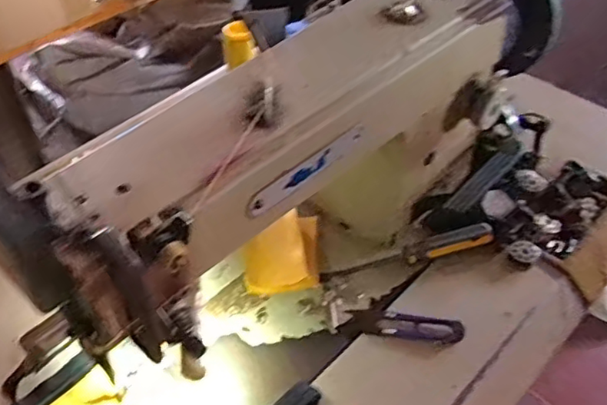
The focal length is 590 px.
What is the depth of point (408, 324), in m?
0.504
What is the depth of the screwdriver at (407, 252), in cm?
54.9
